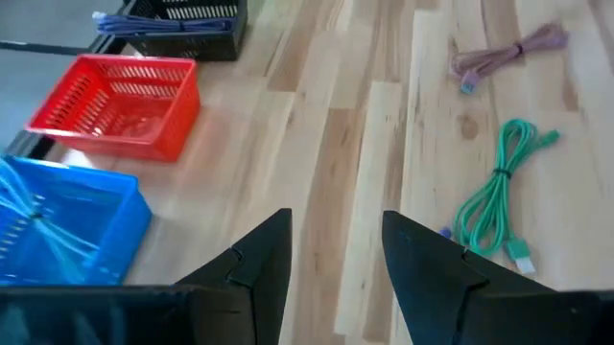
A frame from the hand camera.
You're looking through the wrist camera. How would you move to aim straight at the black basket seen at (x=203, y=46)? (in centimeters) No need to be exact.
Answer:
15 left and 8 up
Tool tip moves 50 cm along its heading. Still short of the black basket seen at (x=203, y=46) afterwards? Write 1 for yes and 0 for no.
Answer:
0
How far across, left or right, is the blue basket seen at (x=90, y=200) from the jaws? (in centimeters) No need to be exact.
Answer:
24 left
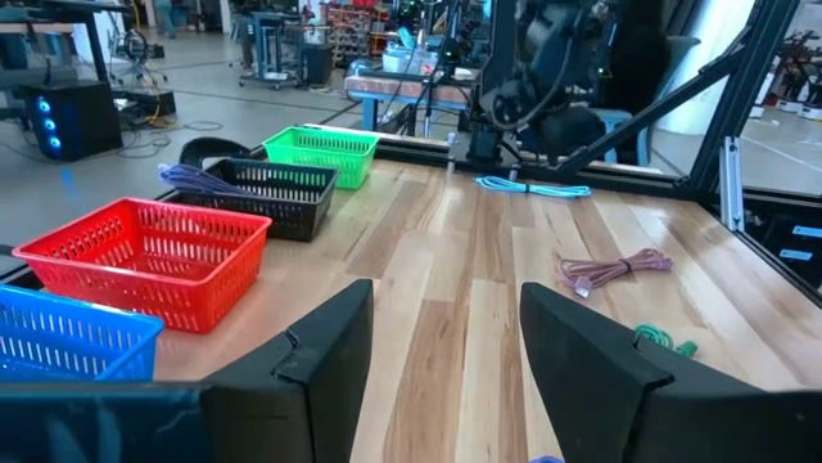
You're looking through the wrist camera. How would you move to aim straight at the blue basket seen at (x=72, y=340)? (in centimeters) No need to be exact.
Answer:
23 left and 10 down
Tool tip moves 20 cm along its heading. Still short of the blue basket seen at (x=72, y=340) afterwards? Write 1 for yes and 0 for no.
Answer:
0
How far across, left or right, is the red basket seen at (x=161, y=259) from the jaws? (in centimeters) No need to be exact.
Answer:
26 left
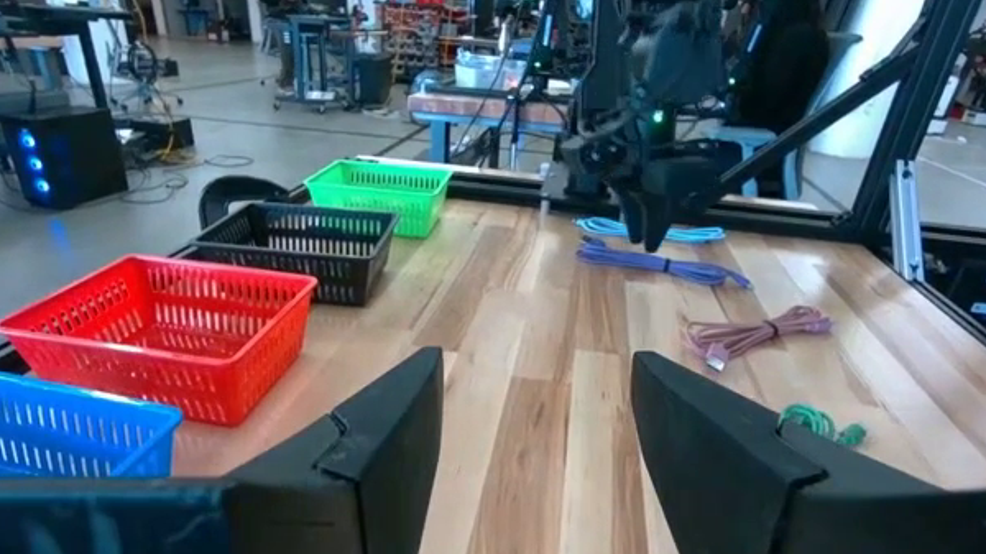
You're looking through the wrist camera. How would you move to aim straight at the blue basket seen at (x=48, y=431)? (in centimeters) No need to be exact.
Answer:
24 left and 10 down
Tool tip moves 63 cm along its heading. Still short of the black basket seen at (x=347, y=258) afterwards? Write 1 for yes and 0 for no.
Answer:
0
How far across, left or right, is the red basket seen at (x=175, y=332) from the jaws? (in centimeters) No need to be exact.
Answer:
25 left
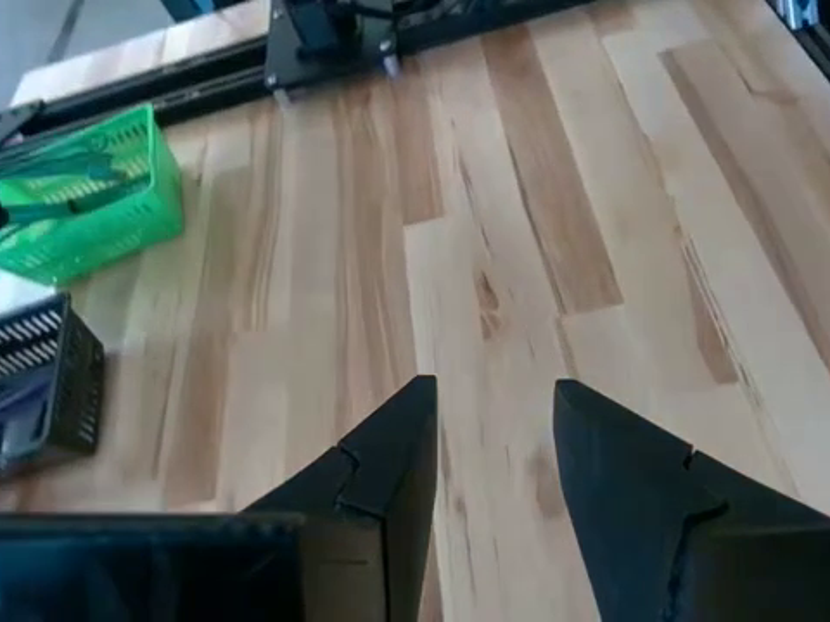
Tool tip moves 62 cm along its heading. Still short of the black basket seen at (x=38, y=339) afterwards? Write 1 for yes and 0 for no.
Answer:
0
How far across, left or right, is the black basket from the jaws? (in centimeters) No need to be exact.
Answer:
31 left
